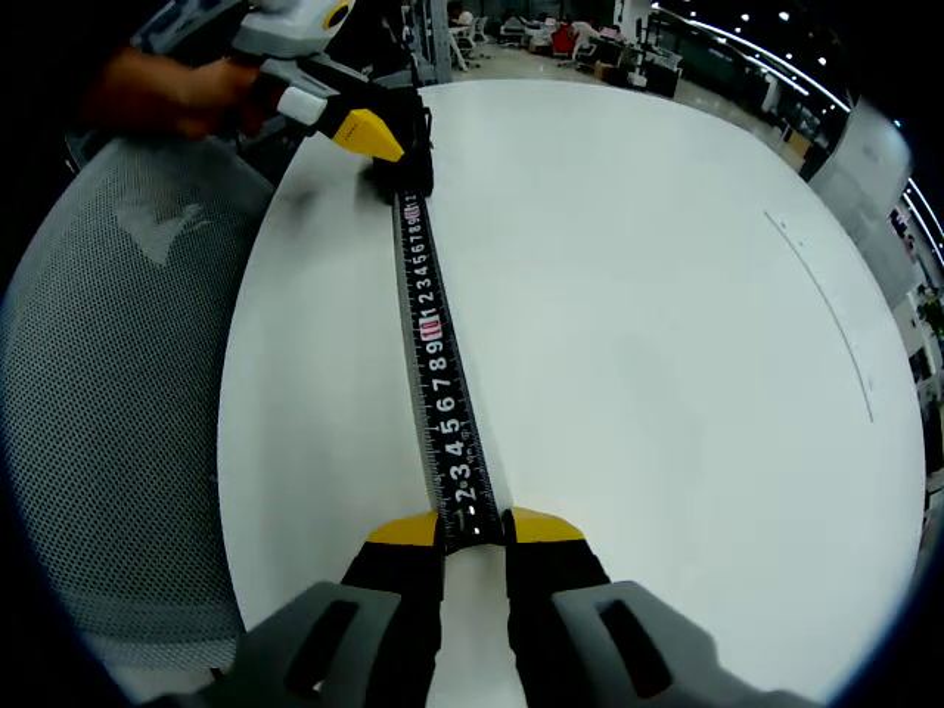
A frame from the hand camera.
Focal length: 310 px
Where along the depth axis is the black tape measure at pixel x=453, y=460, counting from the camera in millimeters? 121 millimetres
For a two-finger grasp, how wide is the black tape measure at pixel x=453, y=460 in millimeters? 23 millimetres
